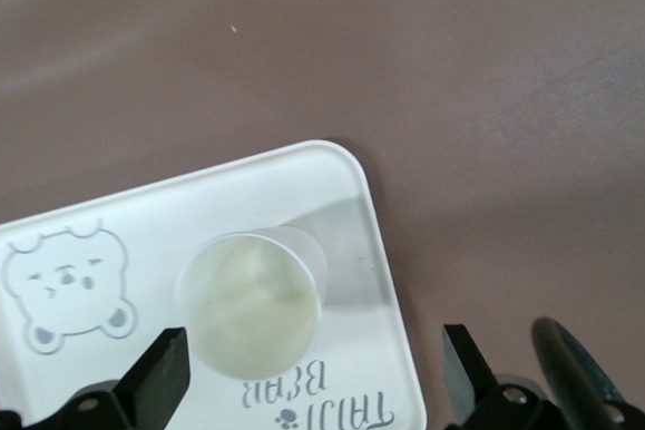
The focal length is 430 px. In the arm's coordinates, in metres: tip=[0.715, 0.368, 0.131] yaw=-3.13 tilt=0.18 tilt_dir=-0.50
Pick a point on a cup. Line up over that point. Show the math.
Cup: at (250, 291)
Spot straight below the gripper: (355, 258)
Error right in the picture: about -0.072 m
Error up in the picture: about -0.023 m
Picture right, in the arm's axes = (cos(yaw), sin(yaw)) = (cos(-3.13), sin(-3.13)) = (-1.000, -0.012)
Picture up, in the arm's axes = (-sin(yaw), cos(yaw)) = (0.012, -1.000)
Move = error right * picture right + error up * picture up = -0.072 * (-1.000, -0.012) + (-0.023) * (0.012, -1.000) = (0.072, 0.024) m
Target = tip + move = (0.715, 0.368) + (0.072, 0.024) = (0.787, 0.392) m
Distance to move = sqrt(0.072^2 + 0.024^2) = 0.076 m
Lined up before the move (within 0.02 m)? 0.076 >= 0.02, so no
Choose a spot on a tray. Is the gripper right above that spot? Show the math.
Tray: at (79, 276)
Spot straight below the gripper: (355, 258)
Error right in the picture: about -0.207 m
Error up in the picture: about -0.019 m
Picture right, in the arm's axes = (cos(yaw), sin(yaw)) = (cos(-3.13), sin(-3.13)) = (-1.000, -0.012)
Picture up, in the arm's axes = (-sin(yaw), cos(yaw)) = (0.012, -1.000)
Move = error right * picture right + error up * picture up = -0.207 * (-1.000, -0.012) + (-0.019) * (0.012, -1.000) = (0.207, 0.021) m
Target = tip + move = (0.715, 0.368) + (0.207, 0.021) = (0.922, 0.389) m
Distance to move = sqrt(0.207^2 + 0.021^2) = 0.208 m
Lined up (within 0.02 m)? 0.208 >= 0.02, so no
